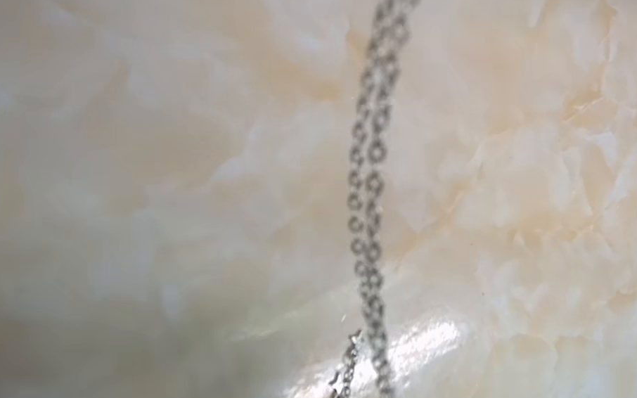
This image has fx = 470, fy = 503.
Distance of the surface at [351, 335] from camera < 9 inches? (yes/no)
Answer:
yes
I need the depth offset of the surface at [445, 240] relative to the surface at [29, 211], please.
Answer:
approximately 1.5 inches
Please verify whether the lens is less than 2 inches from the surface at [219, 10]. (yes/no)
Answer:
no
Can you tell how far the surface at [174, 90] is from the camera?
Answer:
approximately 4.9 inches
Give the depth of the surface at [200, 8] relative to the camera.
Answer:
approximately 5.0 inches
